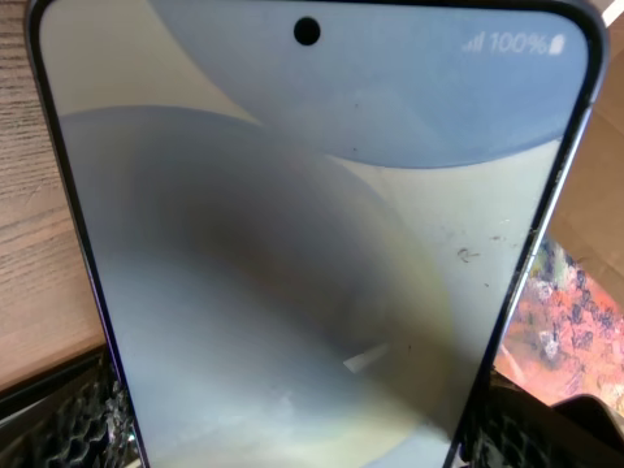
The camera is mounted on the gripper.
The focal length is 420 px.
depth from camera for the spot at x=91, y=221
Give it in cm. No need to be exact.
Approx. 7 cm.
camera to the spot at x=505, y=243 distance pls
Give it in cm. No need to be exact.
Approx. 7 cm.
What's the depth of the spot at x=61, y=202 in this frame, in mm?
Approx. 185 mm.
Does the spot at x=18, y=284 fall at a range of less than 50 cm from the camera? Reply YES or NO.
YES.
